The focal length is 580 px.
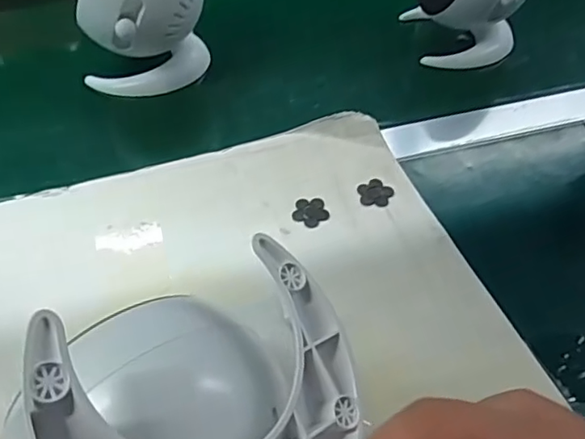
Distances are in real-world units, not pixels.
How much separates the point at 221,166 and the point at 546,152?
0.260 meters

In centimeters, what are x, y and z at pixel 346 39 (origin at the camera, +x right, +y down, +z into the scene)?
(6.3, -20.9, 67.6)

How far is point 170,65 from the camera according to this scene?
0.541 metres

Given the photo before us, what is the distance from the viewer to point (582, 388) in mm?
333

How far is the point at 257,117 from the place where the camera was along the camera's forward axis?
2.391 feet

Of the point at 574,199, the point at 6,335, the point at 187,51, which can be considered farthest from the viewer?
the point at 187,51

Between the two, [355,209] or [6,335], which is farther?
[355,209]

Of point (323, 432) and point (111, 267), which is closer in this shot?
point (323, 432)

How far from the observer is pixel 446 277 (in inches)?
15.22

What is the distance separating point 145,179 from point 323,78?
32.1 cm

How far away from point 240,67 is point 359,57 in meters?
0.147

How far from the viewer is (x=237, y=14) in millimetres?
696

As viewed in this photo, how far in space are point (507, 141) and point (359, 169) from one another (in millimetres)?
133

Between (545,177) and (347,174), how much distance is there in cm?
15.1

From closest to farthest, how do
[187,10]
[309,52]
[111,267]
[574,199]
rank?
[111,267] < [574,199] < [187,10] < [309,52]

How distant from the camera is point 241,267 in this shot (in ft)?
1.285

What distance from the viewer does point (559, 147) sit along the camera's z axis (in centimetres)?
47.0

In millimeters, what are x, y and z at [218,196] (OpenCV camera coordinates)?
(-55, -17, 435)

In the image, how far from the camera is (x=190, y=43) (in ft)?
1.833

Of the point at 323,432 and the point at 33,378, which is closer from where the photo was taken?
the point at 33,378

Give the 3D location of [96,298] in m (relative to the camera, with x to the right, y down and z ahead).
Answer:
(-0.126, 0.051, 0.374)

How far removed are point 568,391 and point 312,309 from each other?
0.187m

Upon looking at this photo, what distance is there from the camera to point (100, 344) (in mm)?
218
